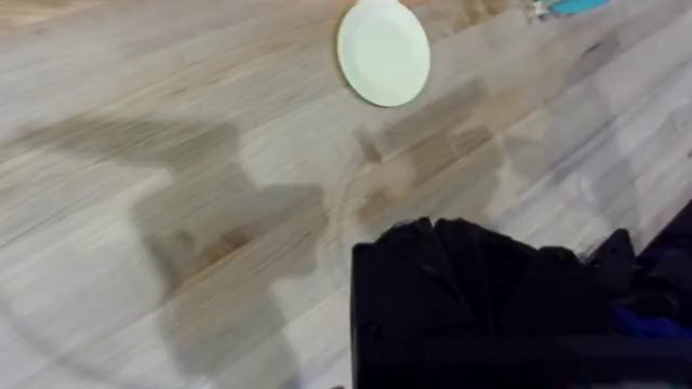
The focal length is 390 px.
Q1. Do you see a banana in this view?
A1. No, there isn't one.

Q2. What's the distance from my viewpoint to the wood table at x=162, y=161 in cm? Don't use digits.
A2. thirty-four centimetres

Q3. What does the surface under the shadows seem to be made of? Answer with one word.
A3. Wood

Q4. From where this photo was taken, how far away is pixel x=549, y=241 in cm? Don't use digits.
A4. fifty-six centimetres

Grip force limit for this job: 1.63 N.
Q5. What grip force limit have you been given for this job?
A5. My grip force limit is 1.63 N.

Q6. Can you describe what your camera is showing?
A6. A pale, round or oval object sits on a light wood-grain surface with shadows across it, a bit of blue shows at the top edge, and a dark black shape fills the lower right.

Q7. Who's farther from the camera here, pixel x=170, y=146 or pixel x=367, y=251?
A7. pixel x=170, y=146

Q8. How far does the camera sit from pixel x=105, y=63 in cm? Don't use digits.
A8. thirty-two centimetres

